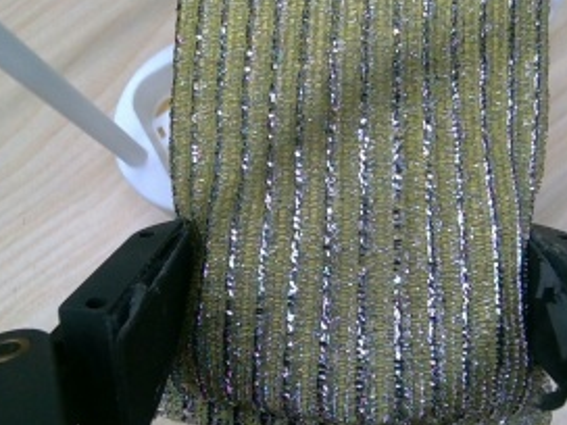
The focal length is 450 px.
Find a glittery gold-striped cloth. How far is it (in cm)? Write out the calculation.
Pixel: (361, 86)
Edges: (192, 218), (530, 218)
Size in the image = 530 − 192 = 338 px
True size ≈ 6.6 cm
Depth = focal length × true size ÷ size in the image = 450 × 6.6 ÷ 338 = 8.8 cm
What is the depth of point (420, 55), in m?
0.087
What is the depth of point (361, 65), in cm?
8.7
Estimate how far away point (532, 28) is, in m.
0.088
